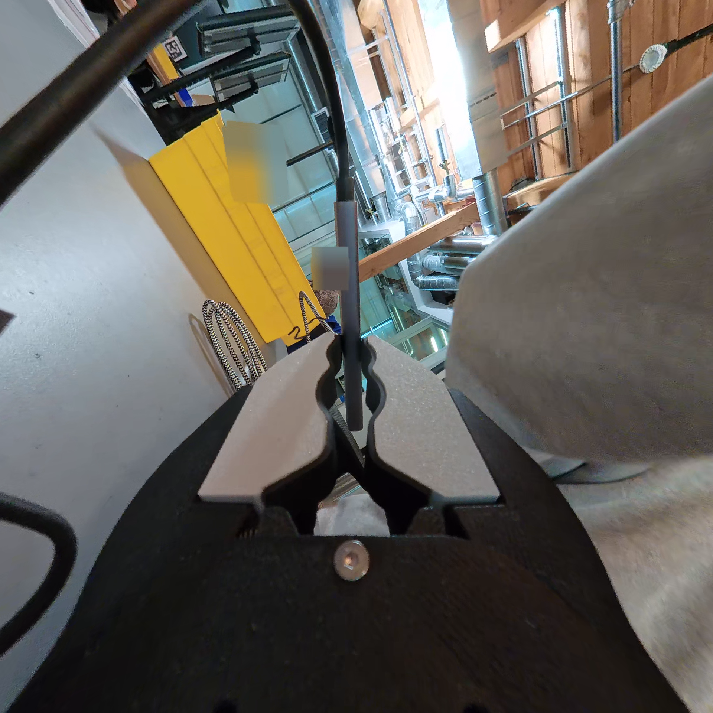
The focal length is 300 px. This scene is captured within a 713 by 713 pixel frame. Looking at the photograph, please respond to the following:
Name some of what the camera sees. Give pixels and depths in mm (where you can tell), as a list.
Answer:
- black cable (335, 116)
- slim grey hub (349, 308): 126 mm
- yellow bin (231, 231): 395 mm
- black-and-white braided cord (231, 347)
- grey sleeve (578, 308): 95 mm

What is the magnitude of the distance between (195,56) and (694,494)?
19.750ft

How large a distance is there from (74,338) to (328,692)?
133mm

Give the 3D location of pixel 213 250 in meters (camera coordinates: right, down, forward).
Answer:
(-0.192, -0.142, 0.401)

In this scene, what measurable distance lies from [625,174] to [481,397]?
0.315 feet

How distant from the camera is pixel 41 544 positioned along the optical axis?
6.9cm

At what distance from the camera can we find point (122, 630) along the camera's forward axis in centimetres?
4.3

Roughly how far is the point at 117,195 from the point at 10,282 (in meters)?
0.164

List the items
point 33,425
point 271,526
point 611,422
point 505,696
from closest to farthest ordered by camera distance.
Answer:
point 505,696 < point 271,526 < point 33,425 < point 611,422

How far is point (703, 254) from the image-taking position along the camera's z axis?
0.070 meters

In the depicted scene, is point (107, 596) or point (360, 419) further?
point (360, 419)

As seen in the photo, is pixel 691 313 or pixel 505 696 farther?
pixel 691 313

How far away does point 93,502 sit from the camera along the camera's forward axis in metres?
0.085

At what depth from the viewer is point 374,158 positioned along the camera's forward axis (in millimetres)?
4766

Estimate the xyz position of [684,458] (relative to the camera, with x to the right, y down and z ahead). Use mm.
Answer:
(110, 34, 100)

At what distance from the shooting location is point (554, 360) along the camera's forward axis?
0.107 metres

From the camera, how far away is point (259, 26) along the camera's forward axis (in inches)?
33.82

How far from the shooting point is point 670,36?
1753 millimetres
